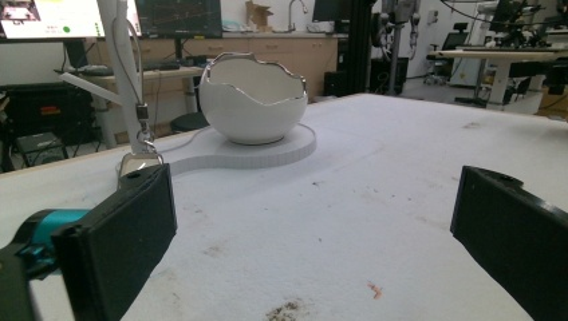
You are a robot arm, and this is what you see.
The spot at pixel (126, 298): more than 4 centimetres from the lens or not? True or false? True
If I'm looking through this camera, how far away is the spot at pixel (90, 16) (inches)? 55.5 inches
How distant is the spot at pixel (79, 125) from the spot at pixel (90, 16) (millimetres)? 1022 millimetres
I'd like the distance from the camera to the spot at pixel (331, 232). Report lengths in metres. 0.219 metres
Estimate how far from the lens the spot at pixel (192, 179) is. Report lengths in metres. 0.305 metres
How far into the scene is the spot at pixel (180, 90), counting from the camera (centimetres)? 204.7 centimetres
